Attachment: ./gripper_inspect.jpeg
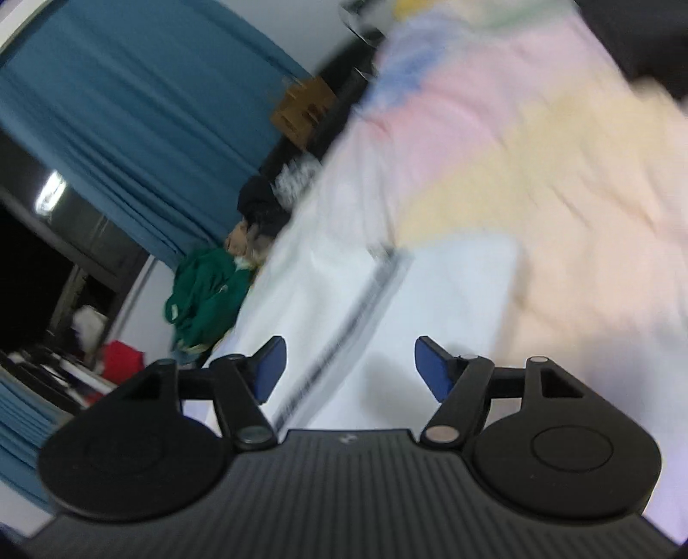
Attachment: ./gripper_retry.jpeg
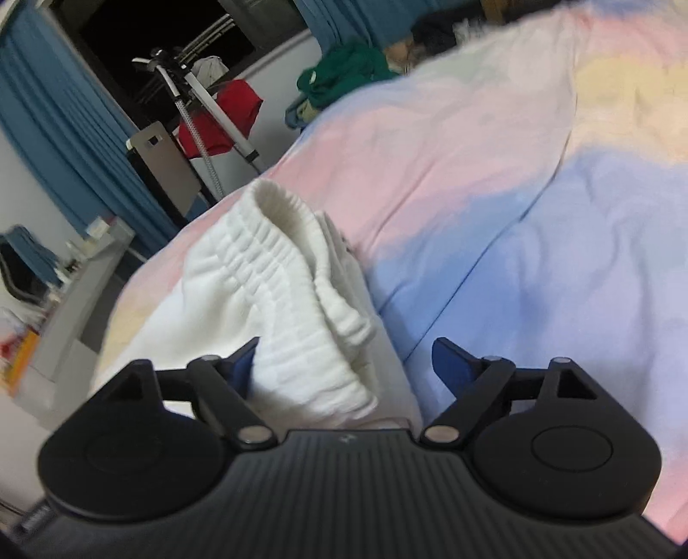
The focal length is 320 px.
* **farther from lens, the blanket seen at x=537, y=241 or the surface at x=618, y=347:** the blanket seen at x=537, y=241
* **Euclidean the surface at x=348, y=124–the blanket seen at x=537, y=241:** 0.358 m
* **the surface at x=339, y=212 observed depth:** 0.355 m
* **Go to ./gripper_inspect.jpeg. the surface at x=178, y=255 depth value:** 1.384 m
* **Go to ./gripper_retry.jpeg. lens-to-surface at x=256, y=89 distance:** 1.439 m
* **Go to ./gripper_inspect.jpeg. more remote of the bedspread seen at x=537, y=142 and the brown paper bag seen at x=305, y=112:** the brown paper bag
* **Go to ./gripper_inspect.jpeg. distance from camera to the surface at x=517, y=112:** 0.298 m
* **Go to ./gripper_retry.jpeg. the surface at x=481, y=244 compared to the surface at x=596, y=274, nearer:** the surface at x=596, y=274
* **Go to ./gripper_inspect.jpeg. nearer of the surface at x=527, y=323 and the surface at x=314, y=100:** the surface at x=527, y=323
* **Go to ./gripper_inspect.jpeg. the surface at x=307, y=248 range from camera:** 0.449 m
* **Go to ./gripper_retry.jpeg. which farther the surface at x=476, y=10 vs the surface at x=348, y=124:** the surface at x=476, y=10
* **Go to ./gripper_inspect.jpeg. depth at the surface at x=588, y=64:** 0.235 m
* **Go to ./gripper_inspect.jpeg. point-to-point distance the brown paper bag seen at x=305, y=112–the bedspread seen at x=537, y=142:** 1.337 m
